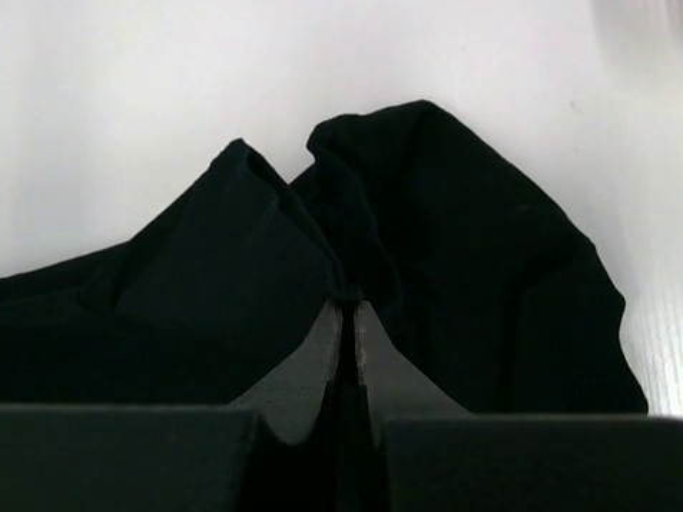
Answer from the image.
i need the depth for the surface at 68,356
approx. 36.4 centimetres
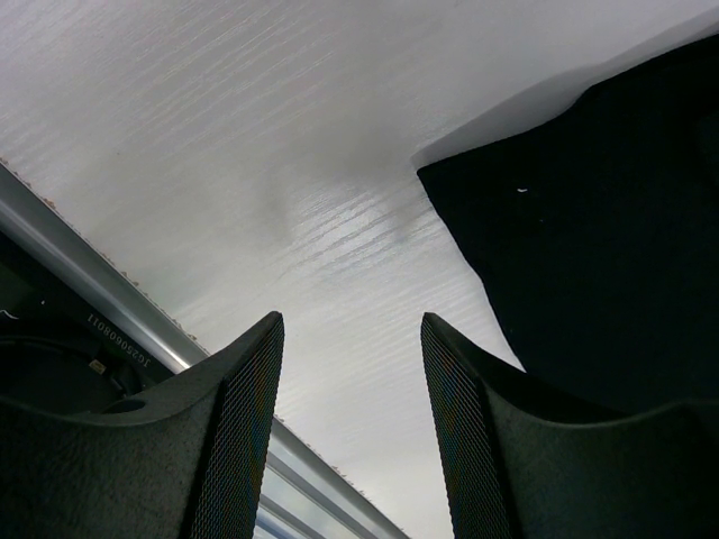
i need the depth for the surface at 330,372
approx. 20.6 centimetres
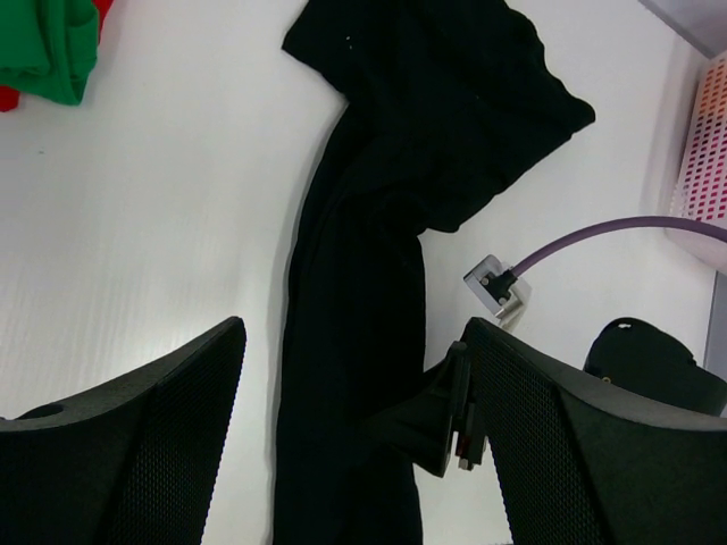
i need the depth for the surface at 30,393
approx. 29.1 centimetres
